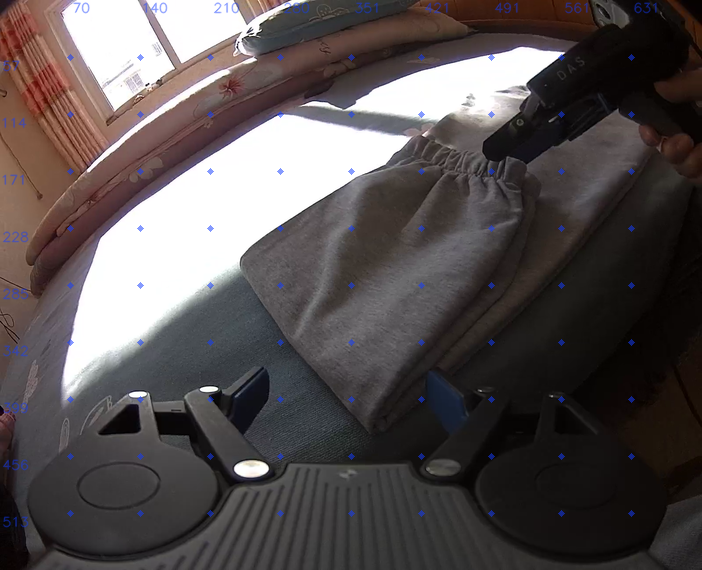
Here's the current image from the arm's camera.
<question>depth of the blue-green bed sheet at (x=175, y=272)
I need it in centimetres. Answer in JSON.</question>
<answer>{"estimate_cm": 36.9}</answer>
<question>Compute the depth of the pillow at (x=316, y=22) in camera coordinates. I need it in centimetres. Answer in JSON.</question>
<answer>{"estimate_cm": 76.2}</answer>
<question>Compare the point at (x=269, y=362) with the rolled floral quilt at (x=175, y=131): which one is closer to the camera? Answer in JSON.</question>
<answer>{"estimate": "point at (x=269, y=362)"}</answer>
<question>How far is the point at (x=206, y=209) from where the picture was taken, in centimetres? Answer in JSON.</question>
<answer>{"estimate_cm": 46.4}</answer>
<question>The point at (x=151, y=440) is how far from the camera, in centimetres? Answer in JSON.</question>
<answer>{"estimate_cm": 6.1}</answer>
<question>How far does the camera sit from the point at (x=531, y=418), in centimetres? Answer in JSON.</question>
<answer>{"estimate_cm": 7.8}</answer>
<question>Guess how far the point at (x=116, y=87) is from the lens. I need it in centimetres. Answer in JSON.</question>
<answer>{"estimate_cm": 166.1}</answer>
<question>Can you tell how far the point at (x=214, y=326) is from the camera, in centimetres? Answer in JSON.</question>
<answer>{"estimate_cm": 27.1}</answer>
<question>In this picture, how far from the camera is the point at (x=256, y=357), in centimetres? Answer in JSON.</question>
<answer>{"estimate_cm": 23.0}</answer>
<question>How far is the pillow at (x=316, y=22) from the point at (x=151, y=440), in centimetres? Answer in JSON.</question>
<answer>{"estimate_cm": 114.5}</answer>
